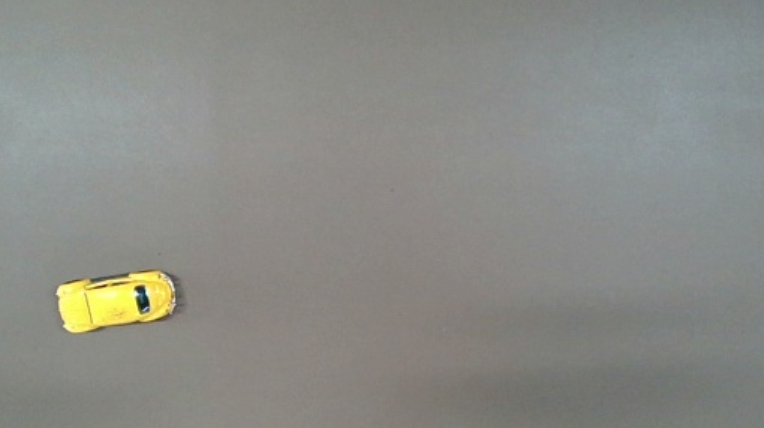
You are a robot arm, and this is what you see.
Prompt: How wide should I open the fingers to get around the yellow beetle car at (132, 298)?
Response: 4.5 centimetres

